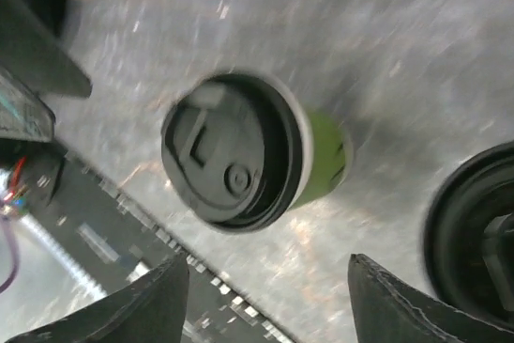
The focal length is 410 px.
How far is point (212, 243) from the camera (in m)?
0.386
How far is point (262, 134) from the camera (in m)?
0.198
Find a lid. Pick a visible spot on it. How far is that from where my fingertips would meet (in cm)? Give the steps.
Where the fingertips would meet: at (267, 262), depth ≈ 15.0 cm
Lid: at (231, 145), depth ≈ 20.8 cm
Forward = object depth - fingertip depth = 20.8 - 15.0 = 5.8 cm
Right of the fingertips ≈ -1.9 cm
Down from the fingertips ≈ -5.3 cm
Straight-line distance = √(forward² + right² + down²) = √(5.8² + (-1.9)² + (-5.3)²) = 8.1 cm
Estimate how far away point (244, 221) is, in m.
0.220
